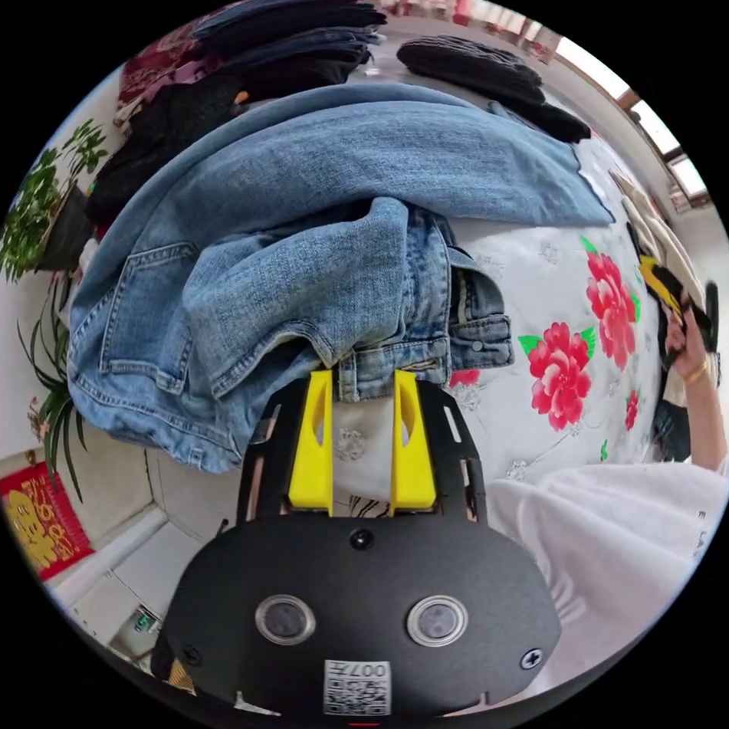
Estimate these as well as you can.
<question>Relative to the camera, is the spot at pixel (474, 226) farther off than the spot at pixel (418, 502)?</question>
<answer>yes</answer>
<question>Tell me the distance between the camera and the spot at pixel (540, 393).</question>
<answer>The scene depth at the spot at pixel (540, 393) is 18 centimeters.</answer>
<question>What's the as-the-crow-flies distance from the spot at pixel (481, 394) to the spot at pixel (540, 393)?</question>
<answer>The distance separating the spot at pixel (481, 394) and the spot at pixel (540, 393) is roughly 8 centimeters.</answer>
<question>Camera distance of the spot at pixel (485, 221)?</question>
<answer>The distance from the camera to the spot at pixel (485, 221) is 19 centimeters.</answer>
